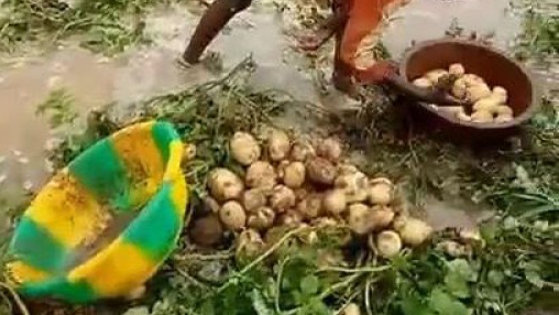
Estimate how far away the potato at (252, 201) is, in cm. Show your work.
Edge pixels: (241, 200), (266, 200)
Actual span: about 7.4 cm
Apparent span = 266 - 241 = 25 px
Focal length: about 1190 px
Distance = focal length * actual span / apparent span = 1190 * 7.4 / 25 = 352.2 cm
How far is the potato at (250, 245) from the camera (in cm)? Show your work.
Edge pixels: (248, 228), (248, 258)
Actual span: about 8.5 cm
Apparent span = 258 - 228 = 30 px
Distance = focal length * actual span / apparent span = 1190 * 8.5 / 30 = 337.2 cm
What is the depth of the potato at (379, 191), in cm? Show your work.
Edge pixels: (381, 177), (381, 205)
Actual span: about 8.1 cm
Apparent span = 205 - 177 = 28 px
Distance = focal length * actual span / apparent span = 1190 * 8.1 / 28 = 344.2 cm
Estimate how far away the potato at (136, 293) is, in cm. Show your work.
Edge pixels: (125, 298), (146, 288)
Actual span: about 6.4 cm
Apparent span = sqrt((146 - 125)^2 + (298 - 288)^2) = 23 px
Distance = focal length * actual span / apparent span = 1190 * 6.4 / 23 = 331.1 cm
